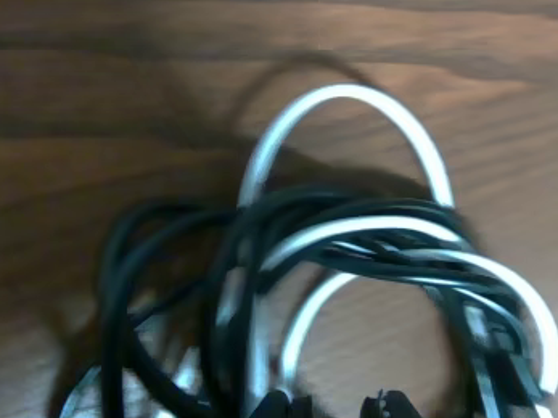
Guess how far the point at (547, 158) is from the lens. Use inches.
About 7 inches

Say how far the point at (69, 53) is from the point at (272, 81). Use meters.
About 0.05 meters

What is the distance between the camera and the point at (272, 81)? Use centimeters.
About 13 centimeters

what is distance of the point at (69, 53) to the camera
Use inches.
About 5 inches

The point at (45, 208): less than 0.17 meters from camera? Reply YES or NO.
YES

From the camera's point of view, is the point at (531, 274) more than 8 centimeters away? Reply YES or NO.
YES

